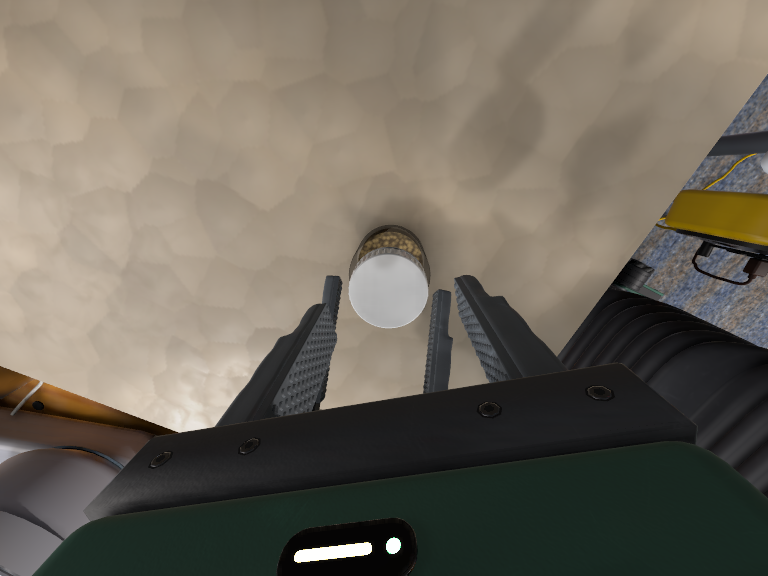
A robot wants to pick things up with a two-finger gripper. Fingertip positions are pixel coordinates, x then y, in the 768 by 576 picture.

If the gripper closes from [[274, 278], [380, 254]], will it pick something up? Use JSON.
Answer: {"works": false, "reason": "finger_hits_object"}

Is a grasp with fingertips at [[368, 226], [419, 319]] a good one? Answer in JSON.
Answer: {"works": true}

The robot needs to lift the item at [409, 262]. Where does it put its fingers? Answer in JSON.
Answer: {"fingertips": [[339, 273], [438, 281]]}

